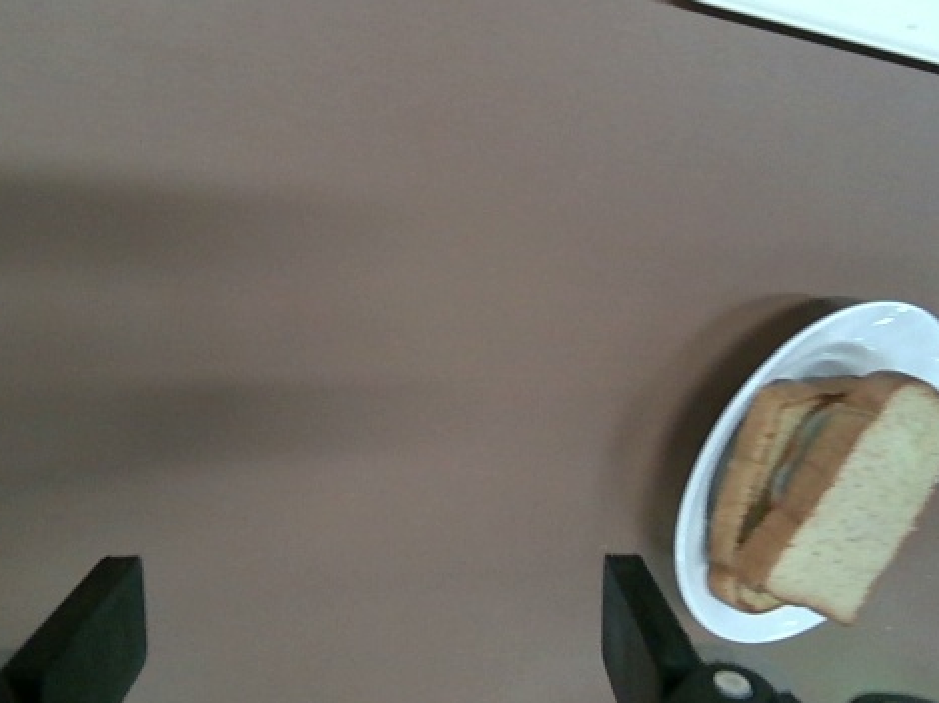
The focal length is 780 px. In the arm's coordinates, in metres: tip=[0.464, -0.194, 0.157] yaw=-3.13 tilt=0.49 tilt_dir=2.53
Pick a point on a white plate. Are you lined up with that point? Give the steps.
White plate: pixel (861, 339)
Going straight down, the gripper lands at: (234, 308)
Offset right in the picture ≈ 0.342 m
Offset up in the picture ≈ -0.080 m
Picture right, in the arm's axes = (cos(yaw), sin(yaw)) = (cos(-3.13), sin(-3.13)) = (-1.000, -0.012)
Picture up, in the arm's axes = (-sin(yaw), cos(yaw)) = (0.012, -1.000)
Move = offset right × picture right + offset up × picture up = 0.342 × (-1.000, -0.012) + (-0.080) × (0.012, -1.000) = (-0.343, 0.076) m
Goal = tip + move = (0.464, -0.194) + (-0.343, 0.076) = (0.121, -0.118) m
Length of the move = √((-0.343)² + 0.076²) = 0.351 m
Lined up (within 0.02 m)? 0.351 ≥ 0.02, so no
